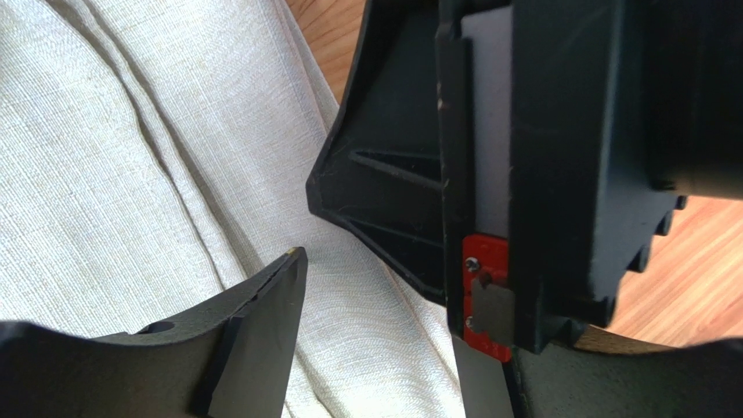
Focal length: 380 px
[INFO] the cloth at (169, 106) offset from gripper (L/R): 85mm to the left
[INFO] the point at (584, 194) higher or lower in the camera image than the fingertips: higher
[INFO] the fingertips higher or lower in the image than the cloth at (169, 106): lower
